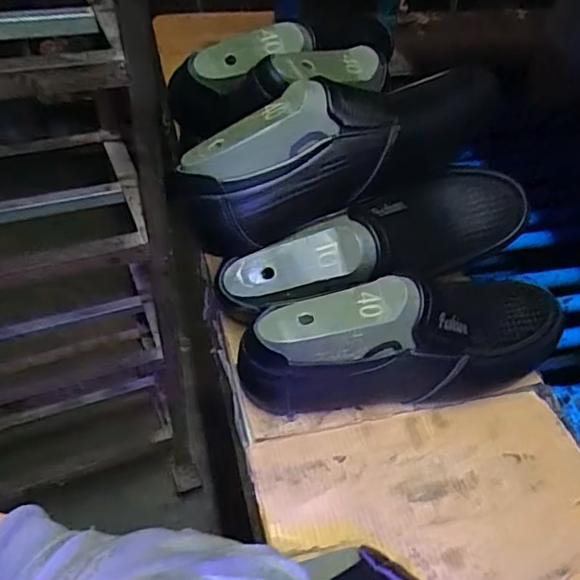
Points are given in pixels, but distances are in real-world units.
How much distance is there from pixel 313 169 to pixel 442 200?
0.369ft

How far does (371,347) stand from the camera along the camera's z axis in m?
0.379

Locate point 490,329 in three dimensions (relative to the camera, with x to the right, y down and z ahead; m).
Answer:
(0.150, 0.030, 0.415)

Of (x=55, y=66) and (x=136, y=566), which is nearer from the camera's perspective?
(x=136, y=566)

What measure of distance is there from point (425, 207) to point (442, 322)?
0.316 ft

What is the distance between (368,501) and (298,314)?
132mm

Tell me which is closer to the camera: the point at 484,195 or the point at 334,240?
the point at 334,240

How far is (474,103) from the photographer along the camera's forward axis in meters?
0.421

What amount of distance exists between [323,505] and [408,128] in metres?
0.275

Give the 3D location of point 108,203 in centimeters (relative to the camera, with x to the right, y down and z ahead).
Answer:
(-23.9, -11.4, 73.2)

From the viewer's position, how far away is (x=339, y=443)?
396 millimetres

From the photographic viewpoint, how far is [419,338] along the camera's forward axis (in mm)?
384

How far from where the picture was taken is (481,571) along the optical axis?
13.44 inches

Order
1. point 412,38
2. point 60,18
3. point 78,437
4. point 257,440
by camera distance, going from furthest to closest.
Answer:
1. point 78,437
2. point 412,38
3. point 60,18
4. point 257,440

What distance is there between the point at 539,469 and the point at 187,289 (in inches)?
41.56

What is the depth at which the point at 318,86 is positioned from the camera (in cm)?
38.8

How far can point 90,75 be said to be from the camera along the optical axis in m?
0.491

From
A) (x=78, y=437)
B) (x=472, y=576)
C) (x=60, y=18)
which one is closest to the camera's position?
(x=472, y=576)

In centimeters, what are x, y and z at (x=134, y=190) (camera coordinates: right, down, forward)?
(-20.8, -13.3, 73.9)

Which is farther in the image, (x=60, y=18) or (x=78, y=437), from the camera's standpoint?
(x=78, y=437)

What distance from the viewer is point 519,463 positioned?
39.7 cm

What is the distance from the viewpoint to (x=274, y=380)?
381mm

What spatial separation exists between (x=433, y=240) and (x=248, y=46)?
0.237 m
